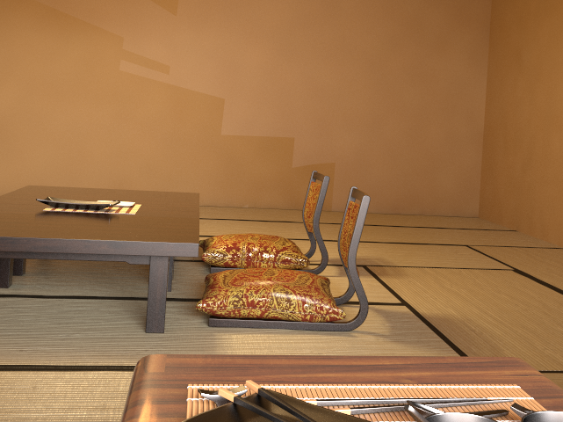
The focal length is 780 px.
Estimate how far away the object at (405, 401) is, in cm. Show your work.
Endpoints: (307, 402), (509, 400)
Physical span ≈ 22.5 cm
Span in the image = √((509 - 307)² + (402 - 400)²) = 202 px
Depth = focal length × physical span / span in the image = 780 × 22.5 / 202 = 86.9 cm
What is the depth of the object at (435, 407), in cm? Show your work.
Endpoints: (339, 407), (513, 401)
Physical span ≈ 19.3 cm
Span in the image = √((513 - 339)² + (407 - 401)²) = 174 px
Depth = focal length × physical span / span in the image = 780 × 19.3 / 174 = 86.5 cm
